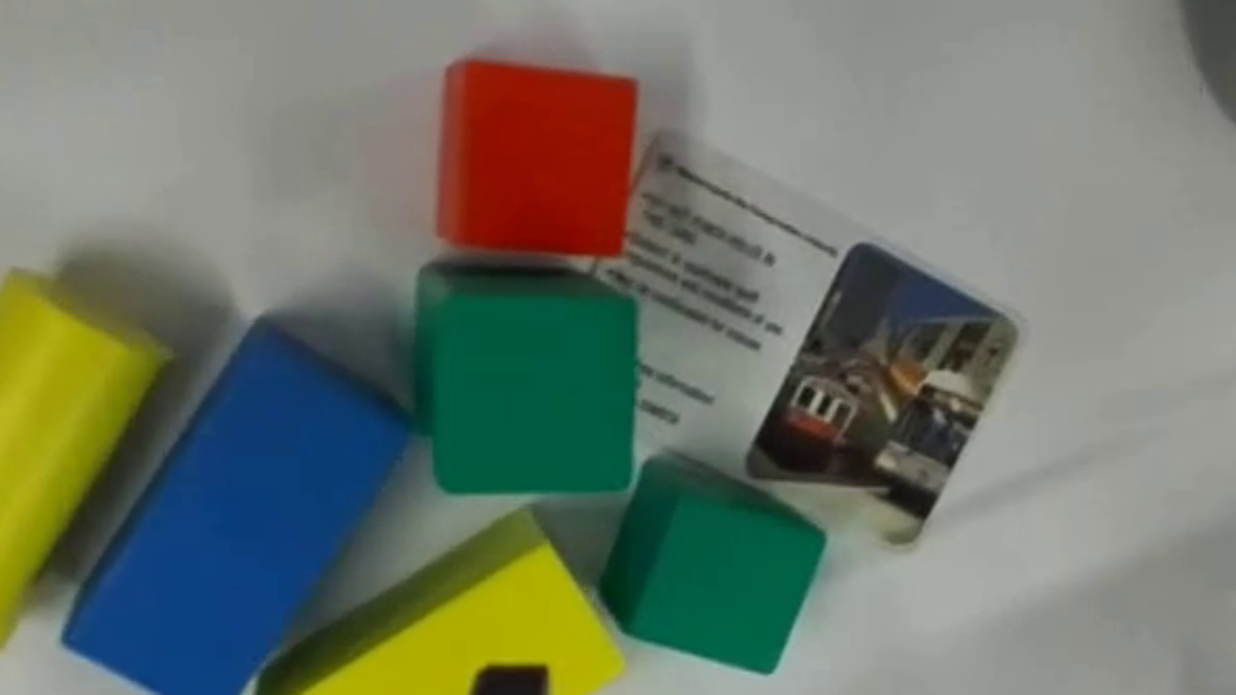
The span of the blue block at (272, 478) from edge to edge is 31 millimeters.
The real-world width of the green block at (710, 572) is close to 36 millimeters.
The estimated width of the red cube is 31 millimeters.
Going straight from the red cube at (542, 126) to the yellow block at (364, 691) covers 99 millimeters.
